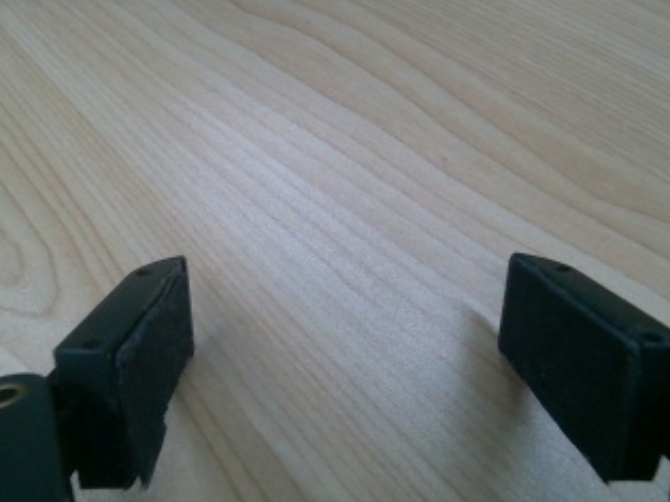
Query: Give the depth of pixel 422,194 relative to the camera. In cm, please.
Result: 14.0
Query: What depth does the camera see pixel 477,192 at in cm?
Result: 14.1
Query: Pixel 611,249 closer than 6cm to the lens?
Result: Nope.
Query: Need to know the nearer one: pixel 52,396 or pixel 613,271.
Result: pixel 52,396
Query: Out of pixel 383,422 and pixel 647,328, which one is the farther away?
Result: pixel 383,422
